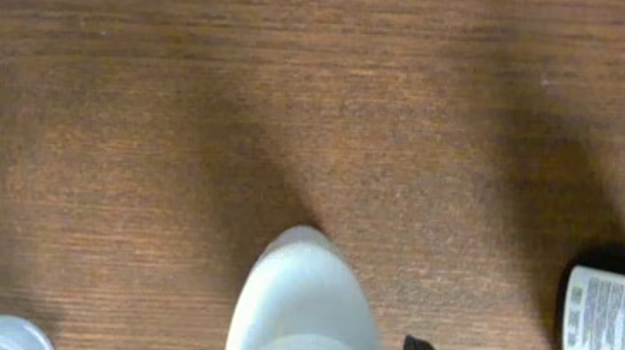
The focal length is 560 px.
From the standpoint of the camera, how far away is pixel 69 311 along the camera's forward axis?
196 mm

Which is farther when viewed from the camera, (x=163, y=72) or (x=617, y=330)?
(x=163, y=72)

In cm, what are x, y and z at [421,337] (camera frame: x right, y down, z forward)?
(3.9, 5.8, 20.2)

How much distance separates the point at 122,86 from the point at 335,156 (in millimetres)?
82

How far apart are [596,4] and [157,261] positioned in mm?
188

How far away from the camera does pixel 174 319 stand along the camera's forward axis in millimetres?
198

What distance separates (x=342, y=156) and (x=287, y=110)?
0.026m

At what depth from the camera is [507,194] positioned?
0.207 meters

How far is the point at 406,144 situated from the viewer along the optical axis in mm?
205

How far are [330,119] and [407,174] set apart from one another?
3.4 cm

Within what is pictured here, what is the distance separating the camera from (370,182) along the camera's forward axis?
0.669ft

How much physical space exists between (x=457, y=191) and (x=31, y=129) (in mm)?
157

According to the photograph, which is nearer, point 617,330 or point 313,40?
point 617,330

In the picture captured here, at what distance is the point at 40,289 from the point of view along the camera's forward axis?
196mm

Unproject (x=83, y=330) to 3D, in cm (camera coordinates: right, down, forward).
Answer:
(-8.3, 5.6, 19.6)

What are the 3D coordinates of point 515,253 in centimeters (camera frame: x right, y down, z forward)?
(7.3, 2.8, 20.6)

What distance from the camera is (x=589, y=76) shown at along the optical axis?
21.1cm

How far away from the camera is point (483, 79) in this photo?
0.684 feet

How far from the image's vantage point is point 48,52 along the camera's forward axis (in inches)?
7.87

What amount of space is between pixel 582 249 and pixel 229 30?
0.152 meters

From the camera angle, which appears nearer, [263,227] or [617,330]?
[617,330]
